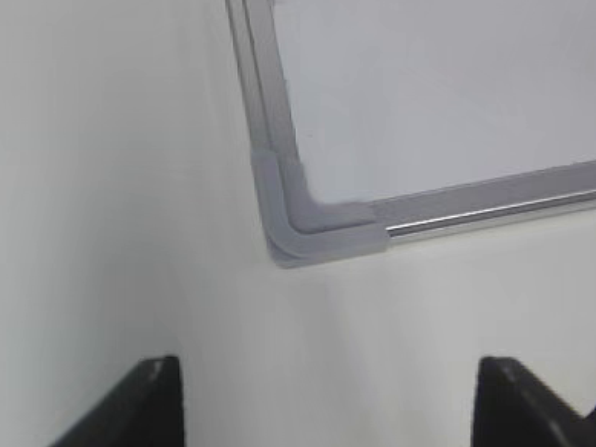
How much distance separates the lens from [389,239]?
30.3 centimetres

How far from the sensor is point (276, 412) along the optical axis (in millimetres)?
297

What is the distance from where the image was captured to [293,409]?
297mm

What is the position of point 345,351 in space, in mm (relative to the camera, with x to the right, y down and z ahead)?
(19, 51, 301)

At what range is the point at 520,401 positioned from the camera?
0.329ft

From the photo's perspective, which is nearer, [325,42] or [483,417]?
[483,417]

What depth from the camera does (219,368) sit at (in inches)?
11.88

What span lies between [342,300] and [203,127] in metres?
0.096

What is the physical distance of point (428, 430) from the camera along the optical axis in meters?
0.292

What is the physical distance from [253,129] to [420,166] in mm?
73

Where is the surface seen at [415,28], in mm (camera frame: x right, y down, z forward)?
(51, -85, 327)

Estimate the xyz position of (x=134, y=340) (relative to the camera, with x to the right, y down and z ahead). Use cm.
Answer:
(-6.6, 4.7, 30.6)

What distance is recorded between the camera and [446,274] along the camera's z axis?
0.306 meters

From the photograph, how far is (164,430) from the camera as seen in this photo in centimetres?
10.8

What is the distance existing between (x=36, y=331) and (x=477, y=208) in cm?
18.6

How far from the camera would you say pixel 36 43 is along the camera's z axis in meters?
0.340

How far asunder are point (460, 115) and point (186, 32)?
127 millimetres

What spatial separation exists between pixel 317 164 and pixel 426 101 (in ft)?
0.176

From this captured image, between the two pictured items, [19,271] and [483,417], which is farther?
[19,271]

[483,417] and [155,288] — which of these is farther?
[155,288]

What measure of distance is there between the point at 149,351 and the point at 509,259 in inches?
5.92
